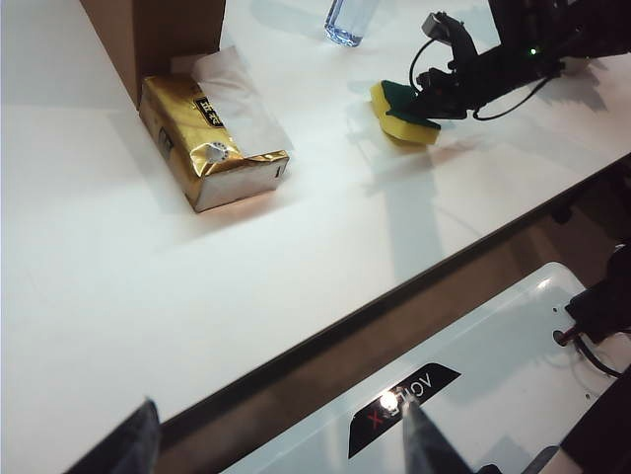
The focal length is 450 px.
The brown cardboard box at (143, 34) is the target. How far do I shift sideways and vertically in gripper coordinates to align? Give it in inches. Left: 6.4 inches and up: 1.7 inches.
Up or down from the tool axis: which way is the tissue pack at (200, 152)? Down.
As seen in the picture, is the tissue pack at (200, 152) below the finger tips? No.
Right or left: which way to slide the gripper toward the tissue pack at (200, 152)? Left.
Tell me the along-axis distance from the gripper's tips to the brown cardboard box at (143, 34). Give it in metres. 0.395 metres.
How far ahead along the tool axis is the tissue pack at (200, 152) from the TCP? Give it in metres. 0.344 metres.
